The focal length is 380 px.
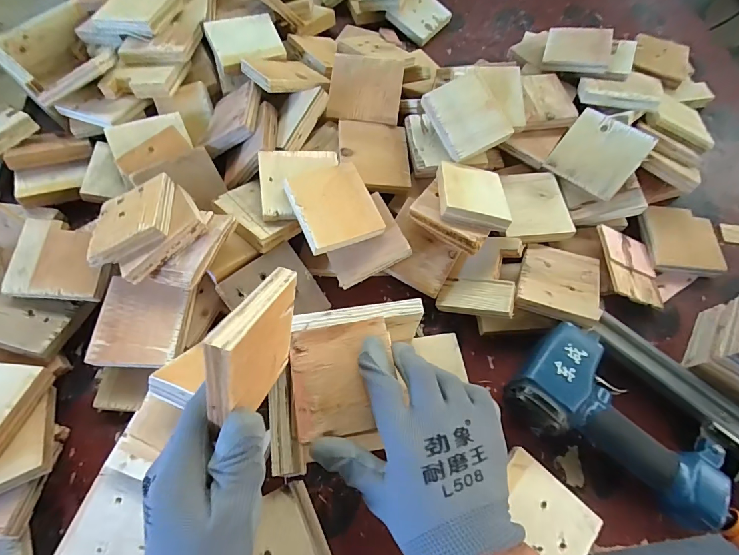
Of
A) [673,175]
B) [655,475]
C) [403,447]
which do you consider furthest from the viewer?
[673,175]

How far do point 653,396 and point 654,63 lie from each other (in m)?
0.514

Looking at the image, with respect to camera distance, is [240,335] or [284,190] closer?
[240,335]

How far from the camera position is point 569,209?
474 millimetres

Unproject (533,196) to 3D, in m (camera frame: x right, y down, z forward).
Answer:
(0.201, -0.099, 0.470)

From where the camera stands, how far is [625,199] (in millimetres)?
455

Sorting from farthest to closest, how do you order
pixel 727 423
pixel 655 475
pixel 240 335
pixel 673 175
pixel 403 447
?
pixel 673 175 → pixel 727 423 → pixel 655 475 → pixel 403 447 → pixel 240 335

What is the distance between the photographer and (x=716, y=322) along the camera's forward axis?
41.9 centimetres

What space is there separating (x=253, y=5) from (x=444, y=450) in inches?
25.37

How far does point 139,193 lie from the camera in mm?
413

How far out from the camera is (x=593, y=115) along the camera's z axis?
0.464 metres

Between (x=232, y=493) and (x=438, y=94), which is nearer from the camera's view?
(x=232, y=493)

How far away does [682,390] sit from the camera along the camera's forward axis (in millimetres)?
390

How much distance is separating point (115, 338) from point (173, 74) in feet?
1.124

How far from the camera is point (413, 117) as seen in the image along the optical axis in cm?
48.6

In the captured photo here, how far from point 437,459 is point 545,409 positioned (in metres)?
0.152

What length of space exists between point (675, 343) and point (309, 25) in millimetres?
686

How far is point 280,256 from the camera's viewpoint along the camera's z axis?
1.383ft

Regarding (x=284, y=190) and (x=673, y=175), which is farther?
(x=673, y=175)

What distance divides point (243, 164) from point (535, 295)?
36.7cm

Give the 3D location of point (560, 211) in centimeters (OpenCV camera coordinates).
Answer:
(22.9, -7.9, 45.9)

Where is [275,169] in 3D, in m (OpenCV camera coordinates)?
(-0.105, -0.121, 0.429)

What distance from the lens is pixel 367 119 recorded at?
1.582 ft
